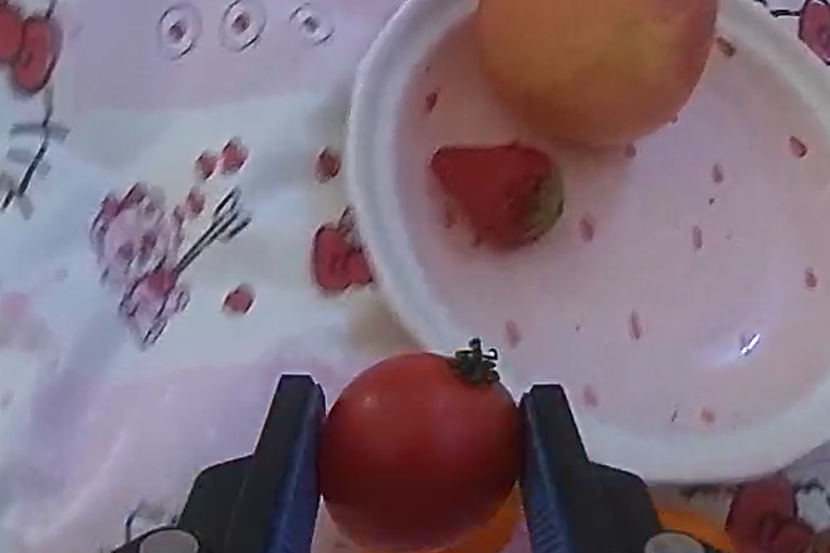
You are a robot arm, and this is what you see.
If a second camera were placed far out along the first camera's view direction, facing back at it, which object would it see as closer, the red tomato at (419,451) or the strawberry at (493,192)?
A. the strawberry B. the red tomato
A. the strawberry
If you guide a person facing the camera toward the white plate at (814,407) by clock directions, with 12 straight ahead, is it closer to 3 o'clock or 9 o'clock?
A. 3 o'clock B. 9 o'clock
B. 9 o'clock
